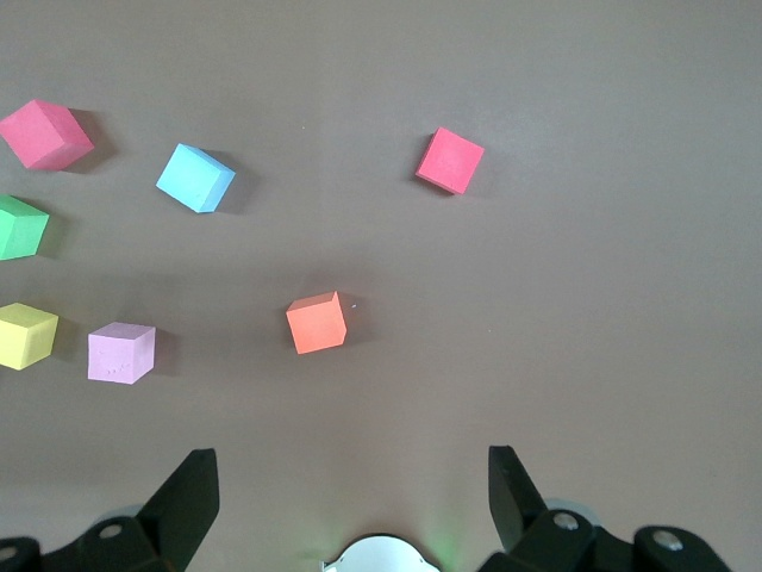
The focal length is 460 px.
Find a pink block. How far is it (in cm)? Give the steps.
Location: (43, 134)
Edge pixels: (17, 155), (73, 116)
Span in the image = √((73 - 17)² + (155 - 116)²) = 68 px
Actual span ≈ 8.1 cm
Distance = focal length · actual span / span in the image = 460 · 8.1 / 68 = 54.8 cm
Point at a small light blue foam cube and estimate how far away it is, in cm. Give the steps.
Location: (194, 178)
Edge pixels: (181, 202), (209, 156)
Span in the image = √((209 - 181)² + (202 - 156)²) = 54 px
Actual span ≈ 6.6 cm
Distance = focal length · actual span / span in the image = 460 · 6.6 / 54 = 56.2 cm
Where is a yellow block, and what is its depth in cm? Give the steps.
Location: (27, 328)
Edge pixels: (29, 306), (29, 365)
Span in the image = 365 - 306 = 59 px
Actual span ≈ 8.2 cm
Distance = focal length · actual span / span in the image = 460 · 8.2 / 59 = 63.9 cm
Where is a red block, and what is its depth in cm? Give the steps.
Location: (316, 318)
Edge pixels: (291, 329), (342, 316)
Span in the image = √((342 - 291)² + (329 - 316)²) = 53 px
Actual span ≈ 6.8 cm
Distance = focal length · actual span / span in the image = 460 · 6.8 / 53 = 59.0 cm
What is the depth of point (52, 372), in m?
0.670
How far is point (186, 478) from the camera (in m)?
0.127
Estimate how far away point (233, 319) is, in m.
0.656
